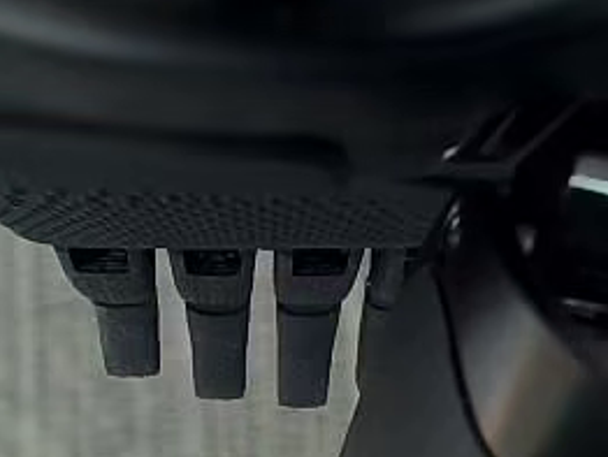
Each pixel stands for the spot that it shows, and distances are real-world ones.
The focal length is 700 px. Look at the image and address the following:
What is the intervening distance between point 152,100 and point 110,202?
31 mm

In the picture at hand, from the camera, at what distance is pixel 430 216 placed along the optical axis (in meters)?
0.076

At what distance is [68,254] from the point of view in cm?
11.8

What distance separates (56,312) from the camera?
24.76 inches

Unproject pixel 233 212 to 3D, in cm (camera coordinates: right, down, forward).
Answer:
(-0.8, -0.2, 8.4)

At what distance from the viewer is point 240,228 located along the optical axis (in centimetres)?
8.9

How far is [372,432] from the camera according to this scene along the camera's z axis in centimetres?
7.1

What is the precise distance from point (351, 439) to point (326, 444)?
1.704 feet

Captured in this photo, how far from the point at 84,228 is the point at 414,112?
0.174ft

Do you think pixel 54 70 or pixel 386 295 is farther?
pixel 386 295

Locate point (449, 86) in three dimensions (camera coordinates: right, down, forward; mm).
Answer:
(10, -10, 55)

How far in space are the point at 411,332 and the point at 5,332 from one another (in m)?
0.635

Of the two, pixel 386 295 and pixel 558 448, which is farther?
pixel 386 295

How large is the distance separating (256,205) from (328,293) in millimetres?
51

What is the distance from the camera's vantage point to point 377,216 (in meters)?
0.078

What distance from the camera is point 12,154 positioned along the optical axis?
63 mm

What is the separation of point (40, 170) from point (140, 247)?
3.7 cm

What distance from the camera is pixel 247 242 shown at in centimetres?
9.4

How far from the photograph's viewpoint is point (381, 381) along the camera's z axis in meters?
0.071

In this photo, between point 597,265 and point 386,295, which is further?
point 386,295

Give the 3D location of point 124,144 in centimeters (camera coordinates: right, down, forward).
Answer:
(-1.5, -0.7, 6.0)
